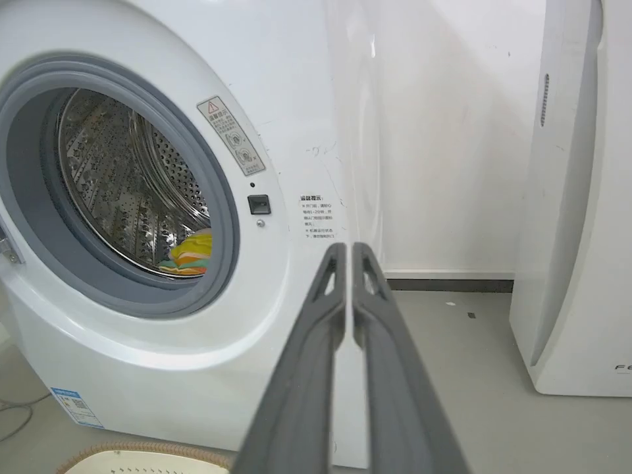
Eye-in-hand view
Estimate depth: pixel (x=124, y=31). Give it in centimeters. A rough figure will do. 31cm
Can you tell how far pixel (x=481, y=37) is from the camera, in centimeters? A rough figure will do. 63cm
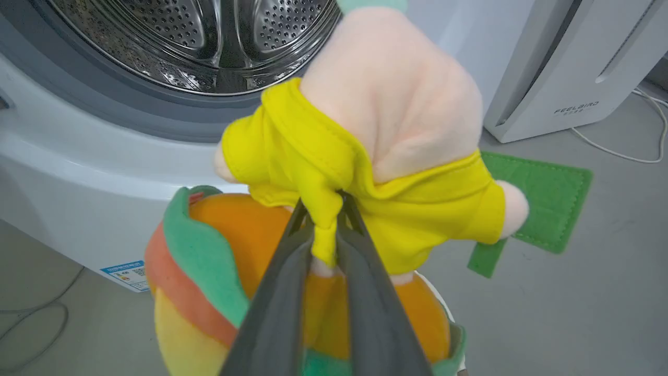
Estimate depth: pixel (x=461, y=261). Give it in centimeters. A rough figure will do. 49cm
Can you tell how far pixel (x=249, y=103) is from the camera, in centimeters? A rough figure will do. 31cm
